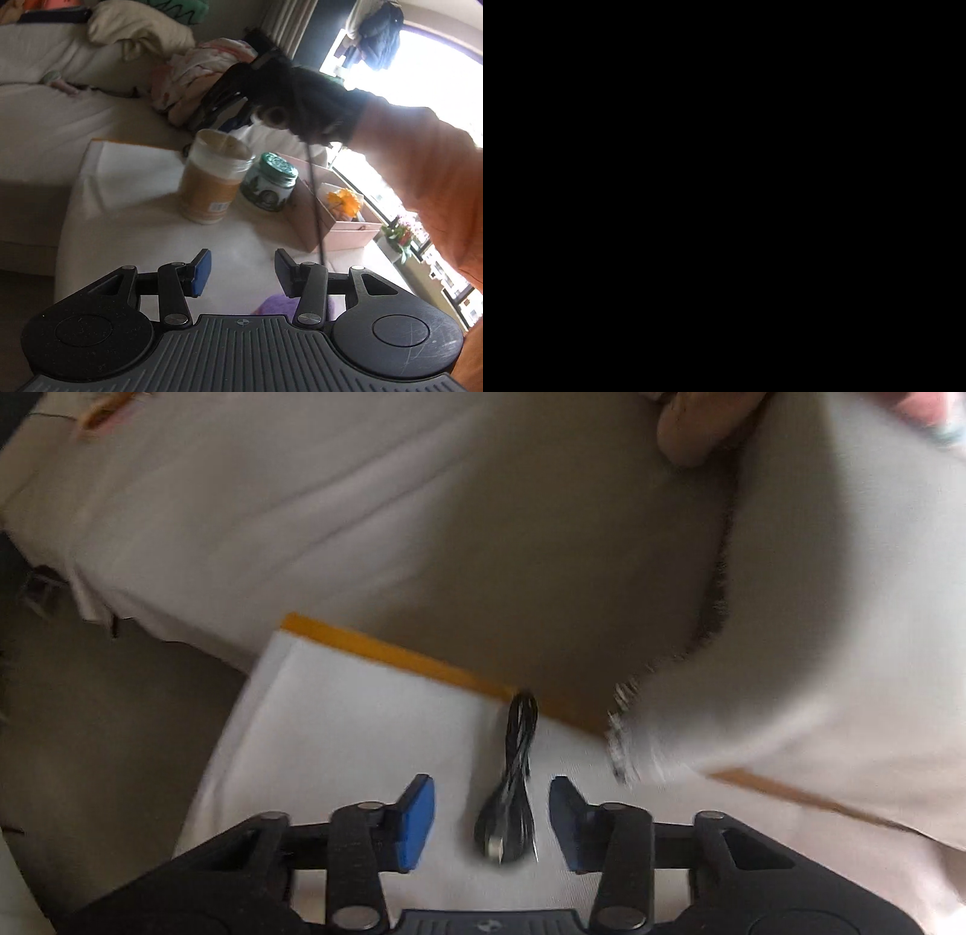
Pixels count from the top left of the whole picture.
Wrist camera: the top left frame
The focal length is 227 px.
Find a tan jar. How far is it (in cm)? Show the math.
Location: (211, 181)
Endpoints: (185, 164), (237, 191)
Size in pixels = √((237 − 185)² + (191 − 164)²) = 59 px
Actual size ≈ 7.0 cm
Distance from the camera = focal length × actual size / size in pixels = 227 × 7.0 / 59 = 26.9 cm
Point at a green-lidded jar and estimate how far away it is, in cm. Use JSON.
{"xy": [271, 184], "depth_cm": 33.0}
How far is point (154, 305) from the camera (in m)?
0.168
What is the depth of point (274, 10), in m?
0.723
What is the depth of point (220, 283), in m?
0.225
